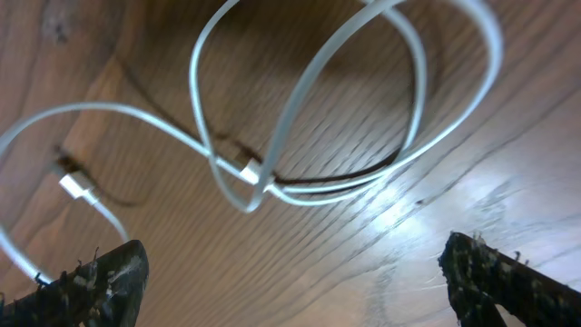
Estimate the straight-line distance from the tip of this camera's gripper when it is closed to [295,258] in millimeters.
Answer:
92

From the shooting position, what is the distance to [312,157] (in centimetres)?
15.5

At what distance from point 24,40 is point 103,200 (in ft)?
0.320

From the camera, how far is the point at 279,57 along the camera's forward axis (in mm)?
137

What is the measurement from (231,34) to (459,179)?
0.132 m

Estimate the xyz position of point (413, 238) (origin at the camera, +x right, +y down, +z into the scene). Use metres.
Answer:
(0.070, 0.043, 0.164)

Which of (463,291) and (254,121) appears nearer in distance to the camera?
(463,291)

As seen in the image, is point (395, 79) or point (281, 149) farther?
point (281, 149)

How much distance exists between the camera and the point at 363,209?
0.533ft

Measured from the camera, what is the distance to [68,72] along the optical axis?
0.157m

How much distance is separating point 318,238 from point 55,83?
172mm

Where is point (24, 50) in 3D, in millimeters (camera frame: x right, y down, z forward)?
(-141, -60, 156)

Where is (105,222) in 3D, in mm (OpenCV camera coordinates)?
(-123, 41, 197)

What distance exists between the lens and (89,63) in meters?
0.153

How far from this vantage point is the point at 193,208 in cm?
18.0

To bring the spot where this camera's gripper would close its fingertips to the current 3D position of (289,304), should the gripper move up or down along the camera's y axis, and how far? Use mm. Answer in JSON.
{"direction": "down", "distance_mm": 63}

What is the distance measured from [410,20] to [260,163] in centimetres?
9.8

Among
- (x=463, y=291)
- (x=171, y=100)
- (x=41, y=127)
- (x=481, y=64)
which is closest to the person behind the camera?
(x=463, y=291)

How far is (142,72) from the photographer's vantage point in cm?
15.1

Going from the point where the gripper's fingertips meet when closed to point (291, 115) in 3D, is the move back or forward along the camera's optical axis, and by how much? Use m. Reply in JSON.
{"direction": "forward", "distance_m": 0.053}

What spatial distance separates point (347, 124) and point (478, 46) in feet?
0.209

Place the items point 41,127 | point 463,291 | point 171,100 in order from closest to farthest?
point 463,291
point 171,100
point 41,127

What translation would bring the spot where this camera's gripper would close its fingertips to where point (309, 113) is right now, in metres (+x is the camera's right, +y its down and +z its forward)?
(0.011, -0.058, 0.051)

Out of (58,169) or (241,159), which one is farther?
(58,169)

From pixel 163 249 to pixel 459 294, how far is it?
176 mm

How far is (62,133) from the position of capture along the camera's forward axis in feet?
0.569

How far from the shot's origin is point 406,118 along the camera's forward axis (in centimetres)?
13.9
